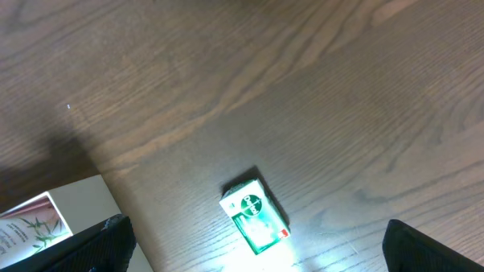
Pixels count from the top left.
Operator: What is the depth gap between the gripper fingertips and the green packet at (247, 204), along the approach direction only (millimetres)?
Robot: 194 millimetres.
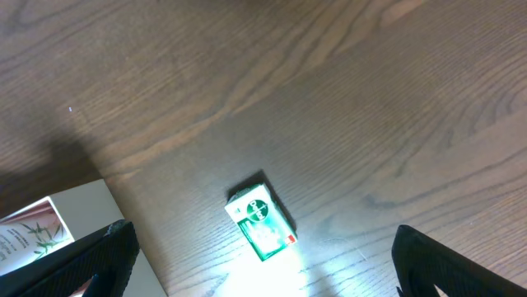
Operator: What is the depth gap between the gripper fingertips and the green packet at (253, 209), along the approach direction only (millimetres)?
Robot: 194 millimetres.
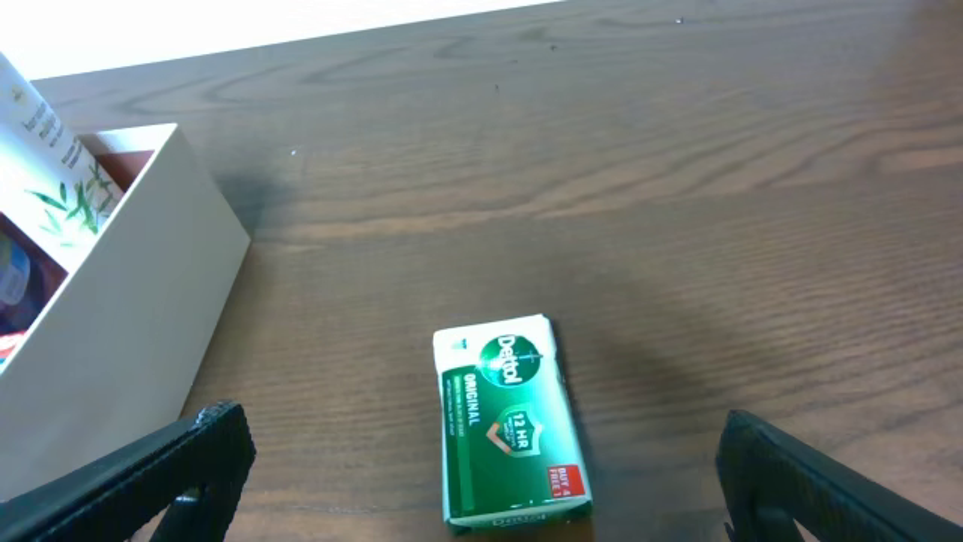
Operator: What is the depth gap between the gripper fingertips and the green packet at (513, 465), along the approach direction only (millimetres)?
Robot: 67 millimetres.
